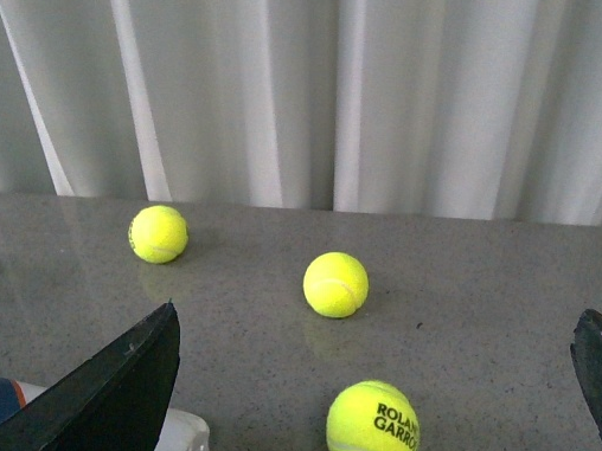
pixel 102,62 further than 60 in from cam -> no
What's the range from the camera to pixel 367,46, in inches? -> 21.8
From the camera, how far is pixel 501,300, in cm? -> 51.8
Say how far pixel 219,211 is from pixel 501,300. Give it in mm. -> 403
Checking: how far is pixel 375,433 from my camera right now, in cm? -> 32.2
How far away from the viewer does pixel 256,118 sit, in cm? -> 63.7
